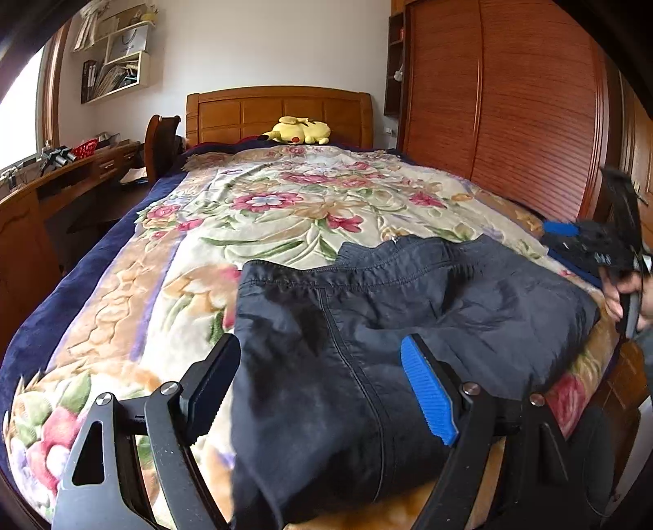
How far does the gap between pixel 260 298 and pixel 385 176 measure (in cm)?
97.2

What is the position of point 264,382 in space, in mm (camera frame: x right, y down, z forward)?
(-40, 78, 168)

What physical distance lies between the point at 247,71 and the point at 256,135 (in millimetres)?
556

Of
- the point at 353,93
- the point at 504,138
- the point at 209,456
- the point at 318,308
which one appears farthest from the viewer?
the point at 353,93

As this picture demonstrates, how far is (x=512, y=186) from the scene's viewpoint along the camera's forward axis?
2.792 feet

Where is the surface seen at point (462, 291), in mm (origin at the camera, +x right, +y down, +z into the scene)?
(197, 23, 309)

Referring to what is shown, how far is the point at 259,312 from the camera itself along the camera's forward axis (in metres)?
0.235

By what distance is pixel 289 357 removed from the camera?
0.192m

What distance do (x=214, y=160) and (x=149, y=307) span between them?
1.188 metres

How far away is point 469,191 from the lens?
2.684ft

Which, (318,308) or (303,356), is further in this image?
(318,308)

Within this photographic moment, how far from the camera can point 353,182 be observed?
90.6cm

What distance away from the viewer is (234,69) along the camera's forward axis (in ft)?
4.241

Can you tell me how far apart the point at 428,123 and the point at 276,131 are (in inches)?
38.51

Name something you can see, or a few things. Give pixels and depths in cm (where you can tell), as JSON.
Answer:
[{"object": "slatted wooden wardrobe", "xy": [510, 102]}, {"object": "red basket", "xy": [85, 148]}, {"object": "wooden headboard", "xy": [281, 111], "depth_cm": 151.4}, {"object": "floral blanket", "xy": [265, 204], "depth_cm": 65.2}, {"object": "wooden desk", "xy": [61, 175]}, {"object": "dark garment", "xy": [388, 318], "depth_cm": 25.9}]

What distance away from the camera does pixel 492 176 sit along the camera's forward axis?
948mm

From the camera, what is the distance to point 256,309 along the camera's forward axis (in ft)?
0.787

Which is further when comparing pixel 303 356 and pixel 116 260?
pixel 116 260
